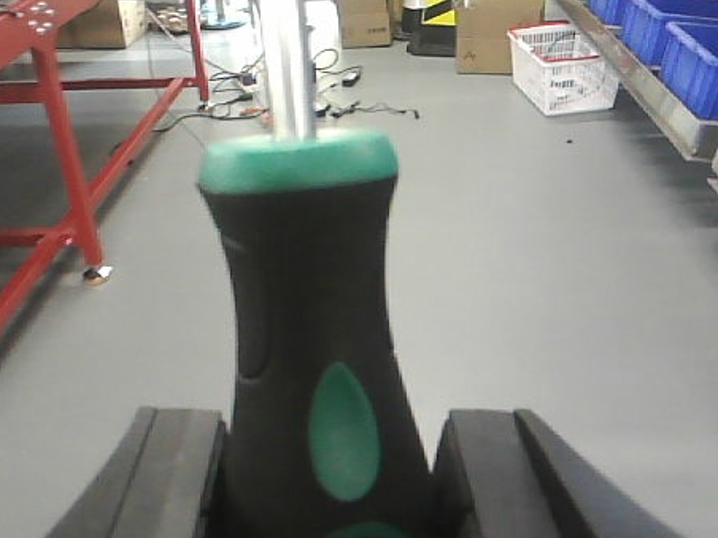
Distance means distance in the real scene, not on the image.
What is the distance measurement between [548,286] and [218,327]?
0.872m

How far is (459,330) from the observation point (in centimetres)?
195.1

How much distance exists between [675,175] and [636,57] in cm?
41.5

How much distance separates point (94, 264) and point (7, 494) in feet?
2.606

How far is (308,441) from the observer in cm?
9.6

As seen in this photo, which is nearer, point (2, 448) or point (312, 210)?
point (312, 210)

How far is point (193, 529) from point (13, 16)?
6.223 ft

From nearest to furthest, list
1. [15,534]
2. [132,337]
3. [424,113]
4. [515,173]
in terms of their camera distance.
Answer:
[15,534] < [132,337] < [515,173] < [424,113]

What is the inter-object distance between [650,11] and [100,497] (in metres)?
2.629

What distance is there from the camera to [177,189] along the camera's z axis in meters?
2.703

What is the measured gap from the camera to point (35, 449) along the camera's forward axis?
1649mm

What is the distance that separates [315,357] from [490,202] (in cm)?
247.6

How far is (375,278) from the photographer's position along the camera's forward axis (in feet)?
0.329

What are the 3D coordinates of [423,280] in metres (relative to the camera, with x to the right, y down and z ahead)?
(0.175, 0.031, 2.153)

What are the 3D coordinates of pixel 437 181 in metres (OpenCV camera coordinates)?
(0.267, -0.298, 2.677)

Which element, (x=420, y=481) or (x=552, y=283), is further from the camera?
(x=552, y=283)

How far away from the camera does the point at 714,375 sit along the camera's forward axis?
5.803 feet

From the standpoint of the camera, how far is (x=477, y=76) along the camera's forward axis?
3561mm

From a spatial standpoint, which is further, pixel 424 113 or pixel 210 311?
pixel 424 113

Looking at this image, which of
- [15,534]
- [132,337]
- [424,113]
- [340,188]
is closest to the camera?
[340,188]

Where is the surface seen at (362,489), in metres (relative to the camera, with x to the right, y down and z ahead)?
(0.000, 0.027, 0.097)

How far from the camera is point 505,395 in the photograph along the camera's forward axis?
174.2 cm

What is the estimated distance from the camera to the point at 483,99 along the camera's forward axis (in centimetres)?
332.9
